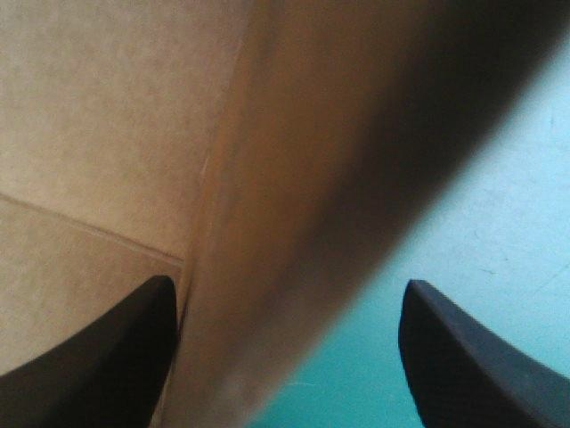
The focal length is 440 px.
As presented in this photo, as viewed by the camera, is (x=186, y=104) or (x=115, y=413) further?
(x=186, y=104)

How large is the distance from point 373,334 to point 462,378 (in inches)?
4.54

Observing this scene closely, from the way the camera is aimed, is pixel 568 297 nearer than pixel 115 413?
No

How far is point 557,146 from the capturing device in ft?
0.554

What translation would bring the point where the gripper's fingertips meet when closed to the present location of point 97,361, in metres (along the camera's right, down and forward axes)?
(-0.034, -0.003, -0.045)

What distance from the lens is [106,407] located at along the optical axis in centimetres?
7.9

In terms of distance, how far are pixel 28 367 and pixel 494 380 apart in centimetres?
7.8

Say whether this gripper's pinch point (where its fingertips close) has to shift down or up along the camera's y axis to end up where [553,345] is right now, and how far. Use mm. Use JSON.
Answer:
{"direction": "down", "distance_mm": 33}

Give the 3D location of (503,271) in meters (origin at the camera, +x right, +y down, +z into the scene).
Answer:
(0.091, 0.032, 0.184)

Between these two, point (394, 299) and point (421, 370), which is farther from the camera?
point (394, 299)

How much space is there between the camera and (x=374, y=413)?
208 millimetres

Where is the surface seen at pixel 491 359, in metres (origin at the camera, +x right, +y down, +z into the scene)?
(0.038, 0.030, 0.081)

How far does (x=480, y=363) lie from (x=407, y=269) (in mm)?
109

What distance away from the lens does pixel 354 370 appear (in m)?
0.203

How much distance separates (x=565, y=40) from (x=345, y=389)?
0.169 m

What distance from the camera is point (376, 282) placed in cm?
19.1

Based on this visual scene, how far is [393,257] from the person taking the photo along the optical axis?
0.613ft

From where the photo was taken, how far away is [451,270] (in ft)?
0.611

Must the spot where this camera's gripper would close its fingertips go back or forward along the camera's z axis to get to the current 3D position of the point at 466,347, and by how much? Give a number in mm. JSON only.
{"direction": "back", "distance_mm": 37}

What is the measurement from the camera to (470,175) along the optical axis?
17.5 centimetres

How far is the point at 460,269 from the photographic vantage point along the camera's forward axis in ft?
0.609

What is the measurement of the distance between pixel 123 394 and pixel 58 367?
17 mm

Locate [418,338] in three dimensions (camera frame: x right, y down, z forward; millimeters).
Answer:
(33, 35, 107)

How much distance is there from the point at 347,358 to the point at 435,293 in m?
0.105

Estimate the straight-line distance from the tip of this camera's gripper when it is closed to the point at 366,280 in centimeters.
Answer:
7.7
